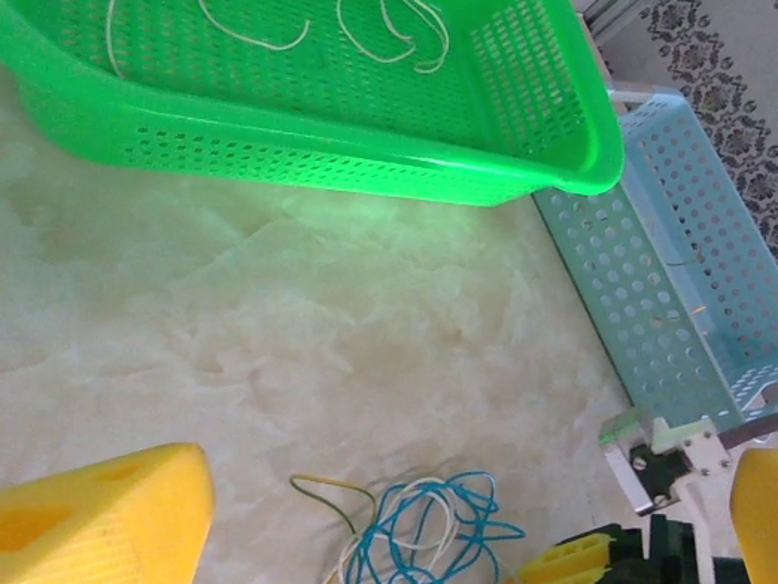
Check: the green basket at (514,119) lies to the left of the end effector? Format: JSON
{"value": false}
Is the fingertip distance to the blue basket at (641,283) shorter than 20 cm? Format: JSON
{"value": false}
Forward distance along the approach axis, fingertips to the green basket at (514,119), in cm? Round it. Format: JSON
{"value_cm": 40}
